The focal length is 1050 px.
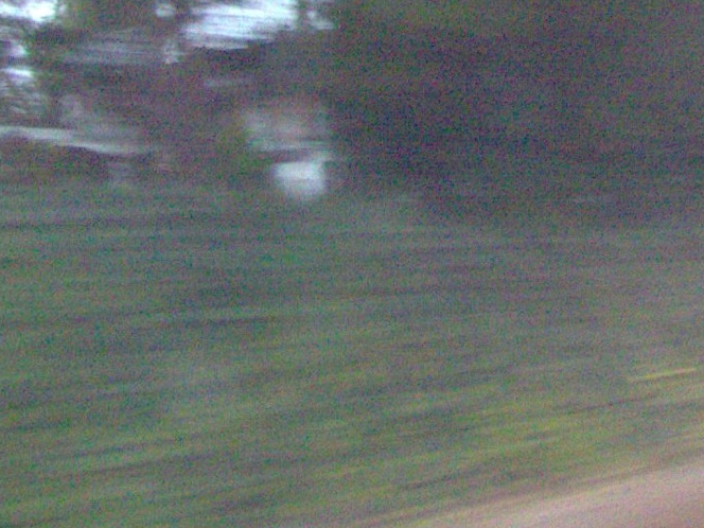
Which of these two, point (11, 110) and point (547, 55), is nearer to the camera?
point (547, 55)

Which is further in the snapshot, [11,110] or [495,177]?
[11,110]

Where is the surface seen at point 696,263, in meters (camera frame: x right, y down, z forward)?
(1.84, 0.00, 5.46)

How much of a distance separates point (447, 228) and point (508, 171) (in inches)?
14.9

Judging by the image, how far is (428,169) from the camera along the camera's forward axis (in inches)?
182

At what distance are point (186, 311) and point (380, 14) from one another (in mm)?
1237

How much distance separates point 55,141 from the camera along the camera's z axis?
32.7ft

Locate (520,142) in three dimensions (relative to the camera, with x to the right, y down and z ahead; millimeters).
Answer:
(771, -537, 4773)

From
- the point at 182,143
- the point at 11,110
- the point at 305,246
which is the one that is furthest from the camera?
the point at 11,110

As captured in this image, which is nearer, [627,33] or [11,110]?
[627,33]

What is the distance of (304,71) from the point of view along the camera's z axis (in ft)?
13.0

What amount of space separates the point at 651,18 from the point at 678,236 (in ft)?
3.66

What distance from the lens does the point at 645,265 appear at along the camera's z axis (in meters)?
5.29

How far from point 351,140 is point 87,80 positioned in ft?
17.7

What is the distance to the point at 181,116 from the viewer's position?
7336 millimetres

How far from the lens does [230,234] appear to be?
4034 millimetres

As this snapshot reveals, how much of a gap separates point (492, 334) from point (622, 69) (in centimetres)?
142

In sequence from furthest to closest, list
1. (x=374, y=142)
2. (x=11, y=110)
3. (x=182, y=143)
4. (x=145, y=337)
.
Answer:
(x=11, y=110) → (x=182, y=143) → (x=374, y=142) → (x=145, y=337)

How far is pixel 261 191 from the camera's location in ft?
13.4

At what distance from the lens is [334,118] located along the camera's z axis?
456cm

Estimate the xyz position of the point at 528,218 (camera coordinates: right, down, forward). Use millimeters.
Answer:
(817, -200, 4828)

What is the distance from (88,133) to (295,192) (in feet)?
21.6

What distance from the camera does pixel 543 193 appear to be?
4902 millimetres
